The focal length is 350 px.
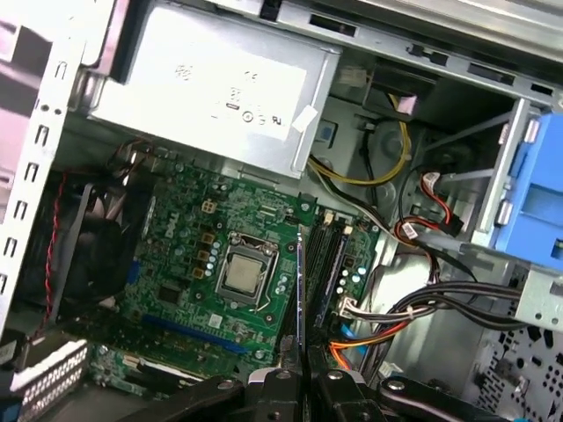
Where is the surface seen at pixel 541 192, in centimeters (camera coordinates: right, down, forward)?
(14.6, -1.3, 19.4)

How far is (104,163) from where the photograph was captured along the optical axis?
0.892 feet

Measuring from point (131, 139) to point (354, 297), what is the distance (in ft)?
0.838

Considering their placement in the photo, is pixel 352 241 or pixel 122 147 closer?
pixel 122 147

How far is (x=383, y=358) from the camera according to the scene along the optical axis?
294mm

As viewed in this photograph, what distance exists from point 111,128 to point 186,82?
0.098 m

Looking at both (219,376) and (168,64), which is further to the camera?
(168,64)

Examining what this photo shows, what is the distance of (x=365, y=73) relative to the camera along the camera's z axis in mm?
262

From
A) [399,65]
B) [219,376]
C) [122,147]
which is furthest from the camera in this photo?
[122,147]

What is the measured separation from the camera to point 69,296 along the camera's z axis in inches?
8.70

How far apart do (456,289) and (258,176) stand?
8.04 inches

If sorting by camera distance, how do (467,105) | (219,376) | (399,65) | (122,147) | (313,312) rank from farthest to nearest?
(313,312) → (122,147) → (467,105) → (399,65) → (219,376)

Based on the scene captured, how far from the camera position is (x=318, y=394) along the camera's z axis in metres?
0.107

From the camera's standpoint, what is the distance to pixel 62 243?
0.209 m

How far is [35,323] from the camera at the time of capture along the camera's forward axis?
0.220 meters

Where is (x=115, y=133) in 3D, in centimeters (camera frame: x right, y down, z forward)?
(-13.4, -6.6, 27.8)

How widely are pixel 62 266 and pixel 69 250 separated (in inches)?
0.43

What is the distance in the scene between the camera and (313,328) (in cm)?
33.2

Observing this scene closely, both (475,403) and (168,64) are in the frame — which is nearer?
(168,64)

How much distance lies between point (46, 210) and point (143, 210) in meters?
0.099

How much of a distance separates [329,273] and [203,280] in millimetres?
127

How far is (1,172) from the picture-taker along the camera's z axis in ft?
1.131

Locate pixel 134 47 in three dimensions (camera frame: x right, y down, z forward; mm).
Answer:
(-87, -100, 204)
